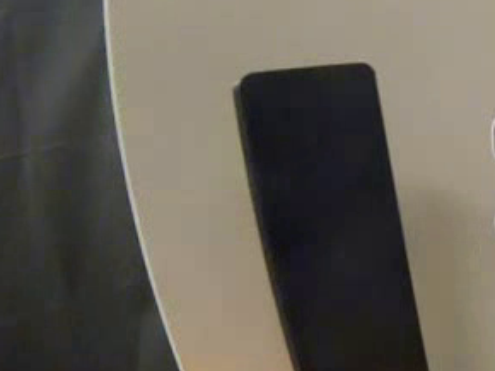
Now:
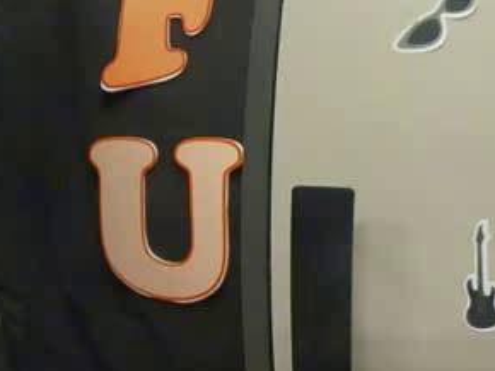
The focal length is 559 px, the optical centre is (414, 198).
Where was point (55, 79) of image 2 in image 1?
hidden
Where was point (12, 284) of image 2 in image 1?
hidden
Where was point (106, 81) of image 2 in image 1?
hidden
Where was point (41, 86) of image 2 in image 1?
hidden
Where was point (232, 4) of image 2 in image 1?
out of view
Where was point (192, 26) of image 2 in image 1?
hidden
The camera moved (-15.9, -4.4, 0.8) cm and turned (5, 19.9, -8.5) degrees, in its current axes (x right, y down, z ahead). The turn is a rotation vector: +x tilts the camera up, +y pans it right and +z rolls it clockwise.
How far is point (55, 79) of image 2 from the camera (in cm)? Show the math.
Same point in image 1: hidden, so can't triangulate
Depth ≈ 72.3 cm
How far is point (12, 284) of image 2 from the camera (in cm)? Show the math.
Same point in image 1: hidden, so can't triangulate
Depth ≈ 73.0 cm
